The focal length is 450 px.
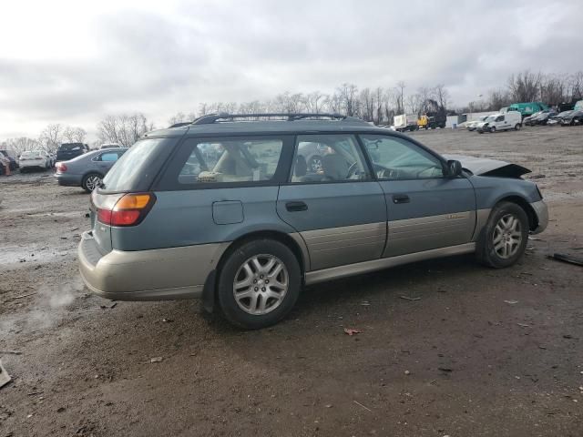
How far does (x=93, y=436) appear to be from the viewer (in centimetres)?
257

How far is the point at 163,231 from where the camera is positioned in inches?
135

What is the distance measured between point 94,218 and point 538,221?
15.9 feet

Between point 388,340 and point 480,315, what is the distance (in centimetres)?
97

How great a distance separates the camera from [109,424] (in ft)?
8.77

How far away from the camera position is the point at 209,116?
416cm

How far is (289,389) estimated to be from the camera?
2.96 metres

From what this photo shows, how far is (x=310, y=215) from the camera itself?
155 inches

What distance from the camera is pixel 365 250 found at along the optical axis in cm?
425

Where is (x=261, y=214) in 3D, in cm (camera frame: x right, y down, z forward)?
(-24, -3, 373)

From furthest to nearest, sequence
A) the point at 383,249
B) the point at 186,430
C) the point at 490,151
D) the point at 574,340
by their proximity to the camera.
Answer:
the point at 490,151, the point at 383,249, the point at 574,340, the point at 186,430

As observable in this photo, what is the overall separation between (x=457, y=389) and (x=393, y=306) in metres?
1.39

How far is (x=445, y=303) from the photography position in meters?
4.22

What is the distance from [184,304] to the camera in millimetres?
4520

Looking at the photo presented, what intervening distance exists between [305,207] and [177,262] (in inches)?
46.5

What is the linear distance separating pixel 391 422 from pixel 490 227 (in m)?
3.08

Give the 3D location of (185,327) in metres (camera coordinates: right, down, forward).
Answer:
(-0.94, 0.96, 4.00)

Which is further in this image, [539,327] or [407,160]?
[407,160]

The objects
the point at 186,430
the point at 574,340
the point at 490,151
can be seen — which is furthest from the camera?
the point at 490,151

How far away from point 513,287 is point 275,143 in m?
2.79

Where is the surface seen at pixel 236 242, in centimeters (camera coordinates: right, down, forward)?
(-45, 20, 369)

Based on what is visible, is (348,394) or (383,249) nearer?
(348,394)

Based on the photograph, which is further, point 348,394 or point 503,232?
point 503,232
